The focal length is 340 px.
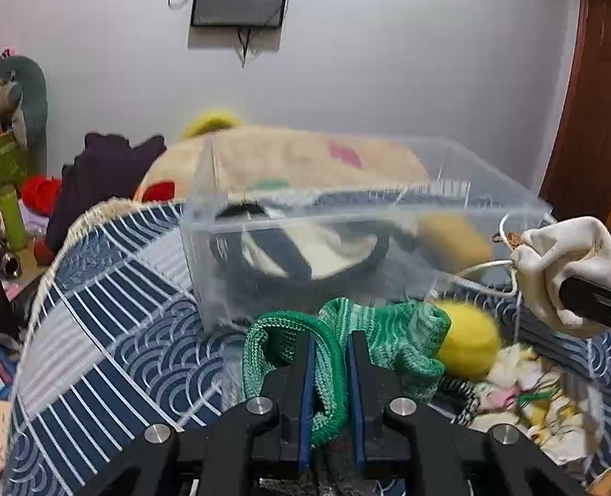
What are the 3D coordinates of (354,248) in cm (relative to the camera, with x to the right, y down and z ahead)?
(2.8, 0.0, 19.0)

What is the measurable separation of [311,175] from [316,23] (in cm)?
106.5

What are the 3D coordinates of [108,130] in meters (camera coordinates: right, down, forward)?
(-0.963, -0.568, 1.347)

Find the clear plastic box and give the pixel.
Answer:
(332, 232)

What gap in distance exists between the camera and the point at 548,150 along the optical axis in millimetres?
1860

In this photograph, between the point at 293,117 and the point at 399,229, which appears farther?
the point at 293,117

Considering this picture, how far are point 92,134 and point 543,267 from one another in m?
0.95

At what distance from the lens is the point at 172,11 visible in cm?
113.6

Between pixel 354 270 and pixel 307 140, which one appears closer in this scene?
pixel 354 270

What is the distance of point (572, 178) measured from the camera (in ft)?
5.42

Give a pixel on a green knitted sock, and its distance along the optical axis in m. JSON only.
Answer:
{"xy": [387, 335], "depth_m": 0.126}

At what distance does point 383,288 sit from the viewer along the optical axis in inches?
8.58

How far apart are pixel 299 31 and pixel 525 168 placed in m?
1.77

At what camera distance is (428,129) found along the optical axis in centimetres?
169.1

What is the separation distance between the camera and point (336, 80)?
147.2 centimetres

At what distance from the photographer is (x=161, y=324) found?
0.667 ft

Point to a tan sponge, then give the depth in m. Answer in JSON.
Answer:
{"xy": [451, 244], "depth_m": 0.204}

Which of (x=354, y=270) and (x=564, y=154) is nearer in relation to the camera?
(x=354, y=270)

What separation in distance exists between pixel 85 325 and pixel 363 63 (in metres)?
1.63

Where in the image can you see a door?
(604, 96)

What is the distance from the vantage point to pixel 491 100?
164.8 centimetres
